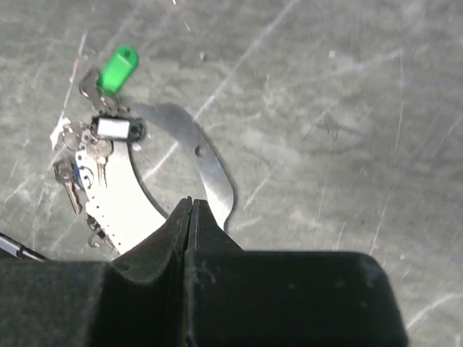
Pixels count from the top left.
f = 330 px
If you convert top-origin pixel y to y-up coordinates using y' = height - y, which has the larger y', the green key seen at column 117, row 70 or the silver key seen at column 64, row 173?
the green key
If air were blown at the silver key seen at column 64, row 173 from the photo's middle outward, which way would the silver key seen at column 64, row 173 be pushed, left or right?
left
